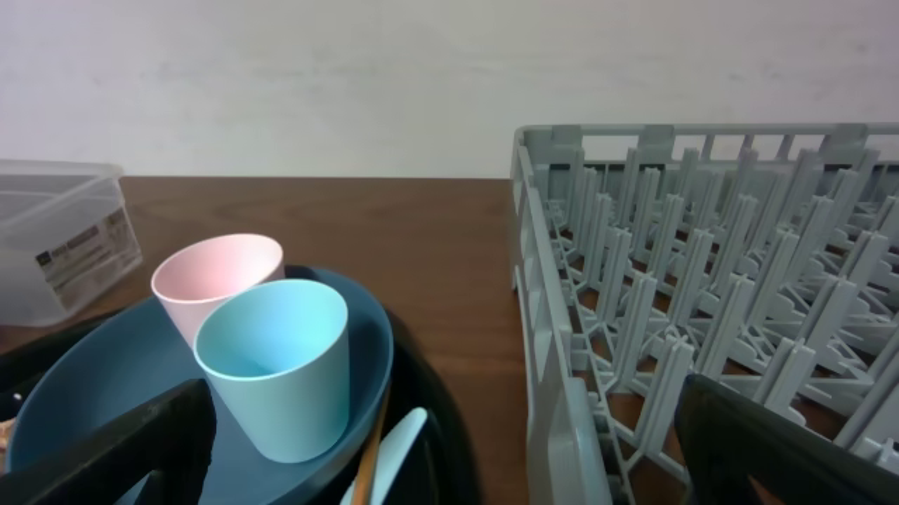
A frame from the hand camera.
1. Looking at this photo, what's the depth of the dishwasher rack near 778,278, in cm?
~30.6 centimetres
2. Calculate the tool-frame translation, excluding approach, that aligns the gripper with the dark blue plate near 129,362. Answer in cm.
20.8 centimetres left, 11.8 centimetres down
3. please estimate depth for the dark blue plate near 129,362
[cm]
~29.5 centimetres
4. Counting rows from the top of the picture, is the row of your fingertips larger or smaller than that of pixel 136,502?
Smaller
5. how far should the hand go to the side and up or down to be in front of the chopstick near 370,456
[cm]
4.0 centimetres left, 12.5 centimetres down
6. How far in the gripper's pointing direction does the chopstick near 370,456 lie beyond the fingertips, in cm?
~9.8 centimetres
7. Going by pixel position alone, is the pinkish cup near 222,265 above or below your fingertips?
Above
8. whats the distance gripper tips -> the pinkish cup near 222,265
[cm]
~26.2 centimetres
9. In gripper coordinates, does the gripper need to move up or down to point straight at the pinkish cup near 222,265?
Down
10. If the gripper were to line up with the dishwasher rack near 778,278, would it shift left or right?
Right
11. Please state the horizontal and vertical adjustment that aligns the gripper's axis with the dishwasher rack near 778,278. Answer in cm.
22.5 centimetres right, 7.3 centimetres down
